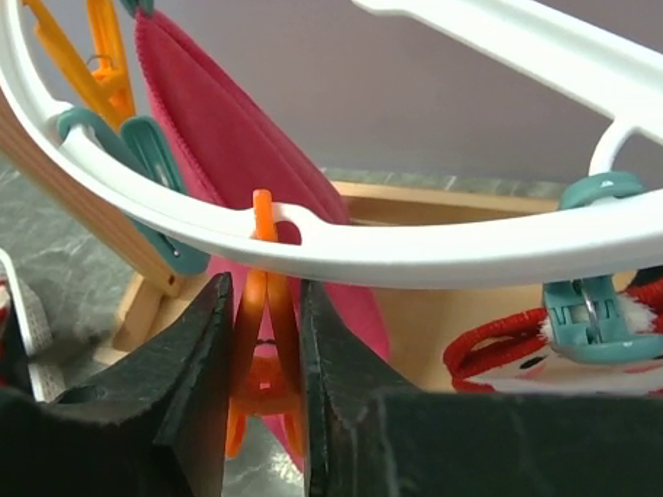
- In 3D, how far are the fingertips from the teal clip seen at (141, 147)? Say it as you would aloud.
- Six centimetres.
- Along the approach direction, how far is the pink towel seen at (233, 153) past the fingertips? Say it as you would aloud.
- Fourteen centimetres.
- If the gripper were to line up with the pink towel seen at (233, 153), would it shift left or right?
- Left.
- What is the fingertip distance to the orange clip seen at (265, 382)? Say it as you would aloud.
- Three centimetres.
